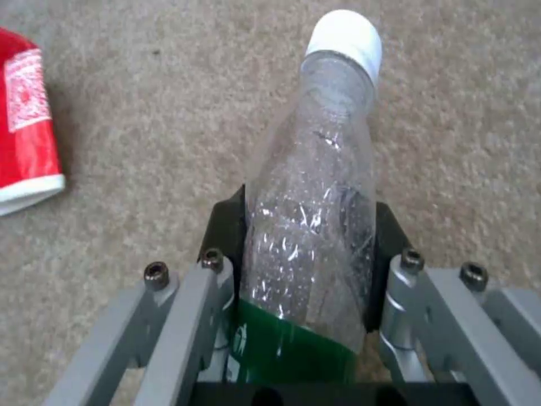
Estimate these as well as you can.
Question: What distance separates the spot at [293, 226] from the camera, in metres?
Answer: 0.088

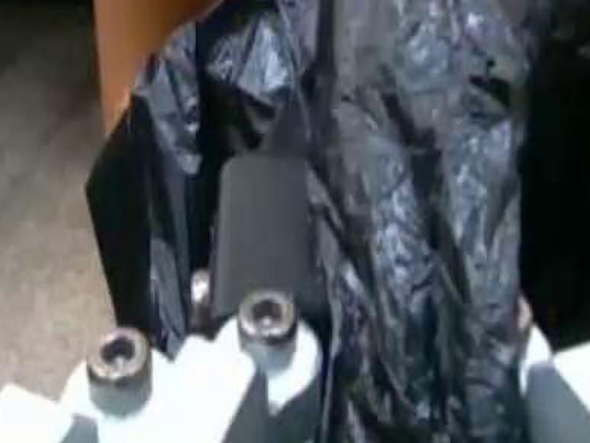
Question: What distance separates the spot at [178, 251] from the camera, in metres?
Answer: 0.140

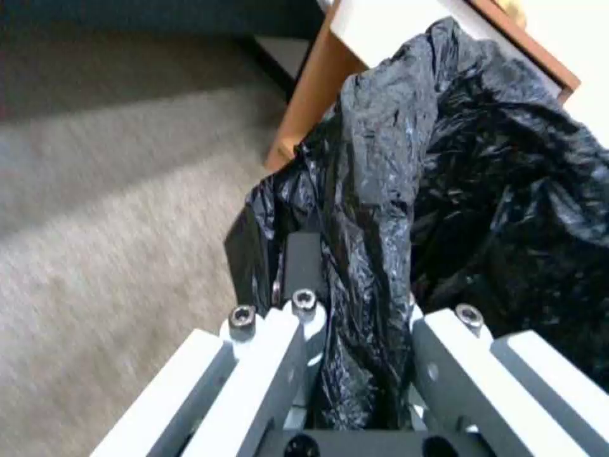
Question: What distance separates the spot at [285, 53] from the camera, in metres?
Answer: 1.068

